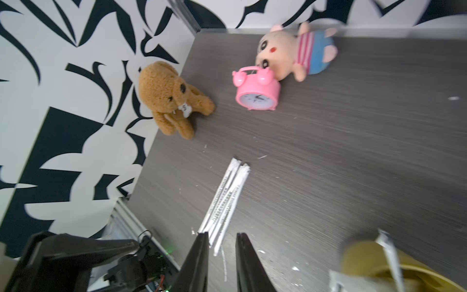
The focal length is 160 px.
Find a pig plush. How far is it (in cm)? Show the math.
Position in the image: (302, 55)
Endpoints: (257, 48), (336, 54)
Size in pixels = √((336 − 257)² + (54 − 48)²) = 79 px
Real size ≈ 17.4 cm
Depth = focal length × real size ÷ size in pixels = 160 × 17.4 ÷ 79 = 35.2 cm
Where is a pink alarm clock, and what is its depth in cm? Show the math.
Position in the image: (258, 86)
Endpoints: (237, 88), (280, 88)
Size in pixels = 280 − 237 = 43 px
Real size ≈ 9.5 cm
Depth = focal length × real size ÷ size in pixels = 160 × 9.5 ÷ 43 = 35.3 cm
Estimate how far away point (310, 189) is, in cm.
36.8
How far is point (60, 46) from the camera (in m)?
0.400
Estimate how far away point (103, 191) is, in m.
0.621
